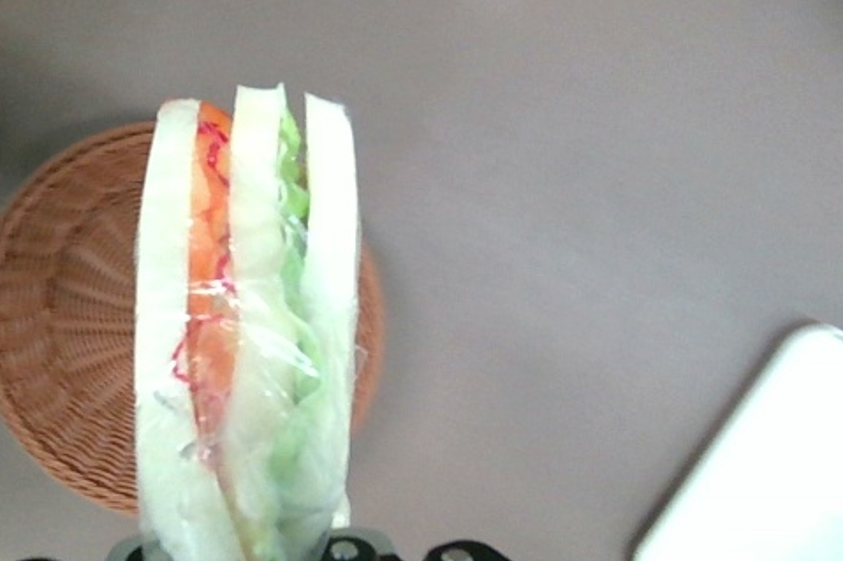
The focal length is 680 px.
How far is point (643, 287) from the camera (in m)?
0.540
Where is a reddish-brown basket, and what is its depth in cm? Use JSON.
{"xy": [55, 275], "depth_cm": 52.4}
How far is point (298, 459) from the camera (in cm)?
11.7
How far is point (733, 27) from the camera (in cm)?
51.3
